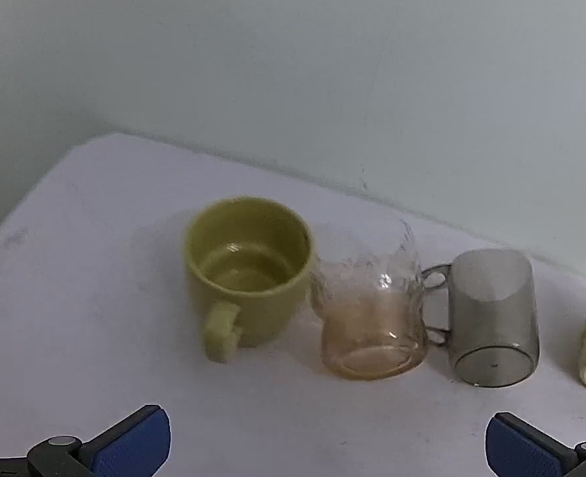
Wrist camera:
Point (349, 476) appears at a camera distance of 29.4 cm.
Point (167, 379) is at a depth of 32.9 cm.
Measured from the camera, the farther of point (487, 243) and point (190, 426) is point (487, 243).
Looking at point (399, 309) and point (36, 152), what sits nearer the lens is point (399, 309).
